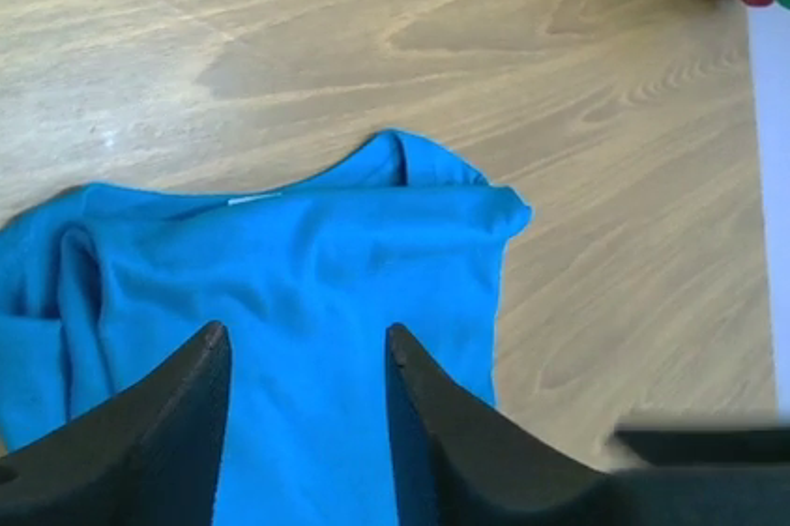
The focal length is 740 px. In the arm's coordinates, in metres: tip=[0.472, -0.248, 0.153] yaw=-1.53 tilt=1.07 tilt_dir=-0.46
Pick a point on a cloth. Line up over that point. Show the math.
Cloth: pixel (102, 277)
Where the gripper would land: (87, 305)
Gap right in the image ≈ 0.002 m
Gap up in the image ≈ 0.008 m
Image right, in the arm's axes = (cos(yaw), sin(yaw)) = (cos(-1.53), sin(-1.53)) = (0.041, -0.999)
Image up, in the arm's axes = (-sin(yaw), cos(yaw)) = (0.999, 0.041)
Move = gap right * image right + gap up * image up = 0.002 * (0.041, -0.999) + 0.008 * (0.999, 0.041) = (0.008, -0.002) m
Goal = tip + move = (0.472, -0.248) + (0.008, -0.002) = (0.480, -0.250) m
Length of the move = sqrt(0.008^2 + (-0.002)^2) = 0.008 m
Lined up before the move (within 0.02 m)? 0.008 < 0.02, so yes
